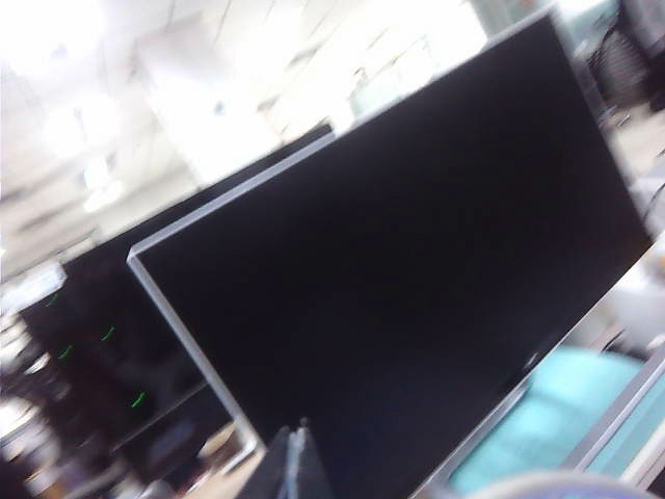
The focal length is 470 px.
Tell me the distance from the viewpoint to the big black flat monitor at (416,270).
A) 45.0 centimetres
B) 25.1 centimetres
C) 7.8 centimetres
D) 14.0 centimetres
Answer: A
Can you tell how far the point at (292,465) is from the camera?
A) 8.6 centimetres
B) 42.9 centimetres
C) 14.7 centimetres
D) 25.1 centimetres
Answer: A
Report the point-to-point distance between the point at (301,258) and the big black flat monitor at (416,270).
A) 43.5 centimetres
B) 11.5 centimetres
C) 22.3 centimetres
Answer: B
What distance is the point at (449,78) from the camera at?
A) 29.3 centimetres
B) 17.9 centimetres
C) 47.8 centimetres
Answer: C
